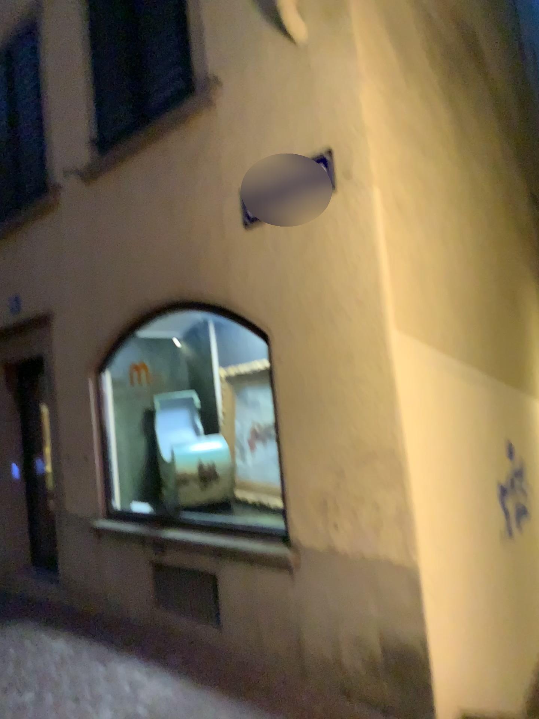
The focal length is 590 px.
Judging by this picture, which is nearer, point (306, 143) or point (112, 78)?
point (306, 143)

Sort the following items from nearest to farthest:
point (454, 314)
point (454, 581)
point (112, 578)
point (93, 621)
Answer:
point (454, 581), point (454, 314), point (93, 621), point (112, 578)

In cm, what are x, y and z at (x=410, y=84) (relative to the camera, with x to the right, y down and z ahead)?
(83, -157, 348)

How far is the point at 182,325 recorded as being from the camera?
392 cm

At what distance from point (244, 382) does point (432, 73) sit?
2.46m

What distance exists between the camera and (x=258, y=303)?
3.16 meters

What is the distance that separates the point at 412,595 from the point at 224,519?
1.32 m

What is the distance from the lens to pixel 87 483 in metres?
4.53

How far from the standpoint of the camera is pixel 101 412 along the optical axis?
4.49m

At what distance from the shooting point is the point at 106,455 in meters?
4.51

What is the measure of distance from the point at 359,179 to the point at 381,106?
1.54 feet

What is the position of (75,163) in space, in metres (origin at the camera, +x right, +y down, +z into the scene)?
(-1.44, -1.41, 4.41)

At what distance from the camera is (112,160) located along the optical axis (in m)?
4.14

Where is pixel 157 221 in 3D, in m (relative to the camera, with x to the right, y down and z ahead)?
(-0.72, -0.84, 3.83)

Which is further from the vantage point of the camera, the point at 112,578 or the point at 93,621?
the point at 112,578

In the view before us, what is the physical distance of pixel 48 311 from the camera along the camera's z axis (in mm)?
4566

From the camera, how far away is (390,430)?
259cm

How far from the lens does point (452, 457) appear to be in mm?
3180

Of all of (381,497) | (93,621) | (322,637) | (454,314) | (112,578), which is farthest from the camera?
(112,578)

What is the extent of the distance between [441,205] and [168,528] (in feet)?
8.74

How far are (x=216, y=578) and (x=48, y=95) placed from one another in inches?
145

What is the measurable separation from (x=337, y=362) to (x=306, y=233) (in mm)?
662

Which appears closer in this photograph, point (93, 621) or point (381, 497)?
point (381, 497)
